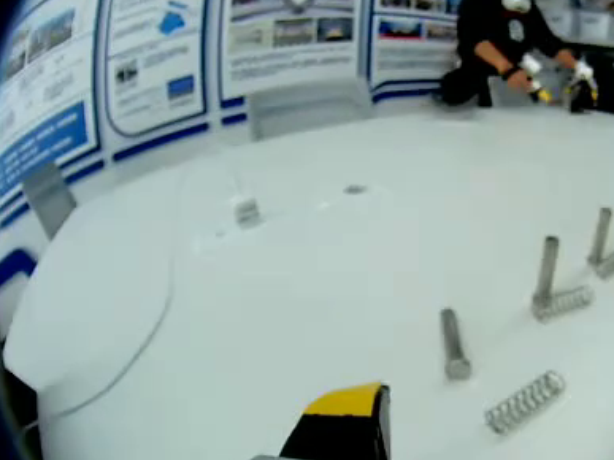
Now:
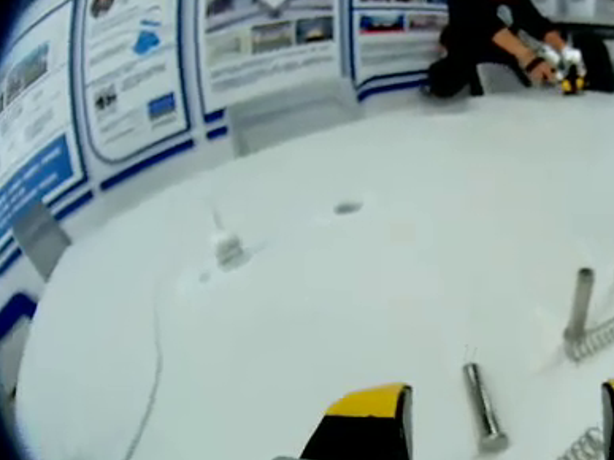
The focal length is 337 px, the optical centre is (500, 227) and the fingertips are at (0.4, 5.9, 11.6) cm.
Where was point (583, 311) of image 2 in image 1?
[548, 276]
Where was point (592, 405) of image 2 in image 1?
[551, 355]
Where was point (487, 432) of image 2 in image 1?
[454, 358]
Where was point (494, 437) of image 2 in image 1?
[458, 361]
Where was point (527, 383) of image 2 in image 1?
[495, 332]
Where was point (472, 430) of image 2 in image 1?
[442, 358]
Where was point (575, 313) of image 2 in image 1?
[541, 278]
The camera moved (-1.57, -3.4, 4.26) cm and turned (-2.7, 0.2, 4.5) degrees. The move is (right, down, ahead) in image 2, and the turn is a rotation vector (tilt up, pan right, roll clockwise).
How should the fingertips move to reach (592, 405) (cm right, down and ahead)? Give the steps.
In image 1: (551, 355)
Lens distortion: too large to triangulate
Depth ≈ 17.9 cm
Right of the camera ≈ 5.6 cm
Down from the camera ≈ 10.8 cm
From the fingertips = (right, down, depth) - fingertips = (5.6, 10.8, 17.9) - (0.4, 5.9, 11.6) = (5.2, 4.9, 6.3) cm
Between the fingers? no
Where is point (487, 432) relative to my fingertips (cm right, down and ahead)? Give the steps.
In image 1: (454, 358)
Lens distortion: too large to triangulate
Depth ≈ 16.0 cm
Right of the camera ≈ -0.7 cm
Down from the camera ≈ 11.2 cm
From the fingertips = (right, down, depth) - fingertips = (-0.7, 11.2, 16.0) - (0.4, 5.9, 11.6) = (-1.1, 5.3, 4.4) cm
Between the fingers? no
